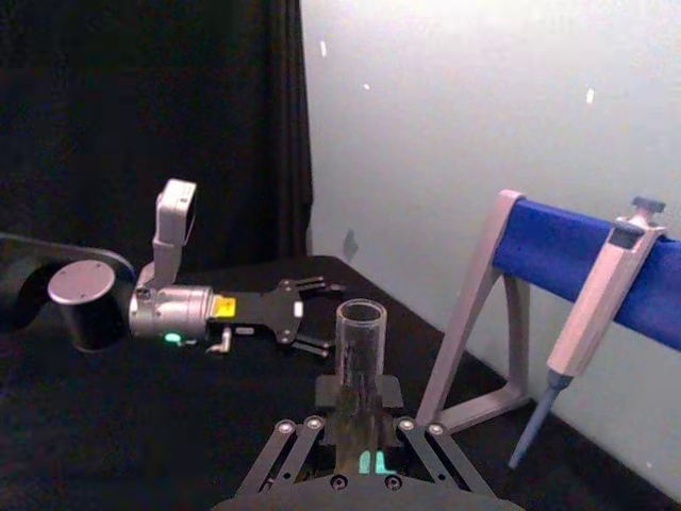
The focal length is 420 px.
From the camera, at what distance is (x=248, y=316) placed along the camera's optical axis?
43.7cm

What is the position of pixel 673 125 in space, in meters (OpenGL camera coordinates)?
(0.291, 0.114, -0.361)

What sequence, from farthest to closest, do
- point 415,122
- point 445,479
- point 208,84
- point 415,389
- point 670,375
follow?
point 208,84 → point 415,122 → point 415,389 → point 670,375 → point 445,479

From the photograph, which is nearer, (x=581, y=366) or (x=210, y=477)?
(x=581, y=366)

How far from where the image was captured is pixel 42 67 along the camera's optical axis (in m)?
0.757

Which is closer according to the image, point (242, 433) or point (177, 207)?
point (177, 207)

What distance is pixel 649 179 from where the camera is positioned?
38.4cm

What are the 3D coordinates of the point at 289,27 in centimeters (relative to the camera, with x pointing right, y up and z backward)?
(-10.9, 51.8, -94.2)

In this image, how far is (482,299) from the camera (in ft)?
1.377

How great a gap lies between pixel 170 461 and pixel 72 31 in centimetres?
78.1

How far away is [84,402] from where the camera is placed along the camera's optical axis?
0.489 metres

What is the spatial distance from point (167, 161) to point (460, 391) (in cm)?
74.3

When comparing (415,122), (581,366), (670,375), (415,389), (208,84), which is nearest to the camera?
(581,366)

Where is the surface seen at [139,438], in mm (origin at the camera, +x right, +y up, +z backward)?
(-211, -194, -442)

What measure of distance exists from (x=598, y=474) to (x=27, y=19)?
1079 mm

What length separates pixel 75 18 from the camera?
76.2cm

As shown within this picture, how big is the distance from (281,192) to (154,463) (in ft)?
2.295

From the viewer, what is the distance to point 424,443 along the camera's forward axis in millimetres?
129

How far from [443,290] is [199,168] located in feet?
1.980

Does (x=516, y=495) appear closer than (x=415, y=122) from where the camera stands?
Yes

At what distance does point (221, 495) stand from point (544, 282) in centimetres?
34.6

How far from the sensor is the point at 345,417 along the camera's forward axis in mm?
141

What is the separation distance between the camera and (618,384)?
438 millimetres
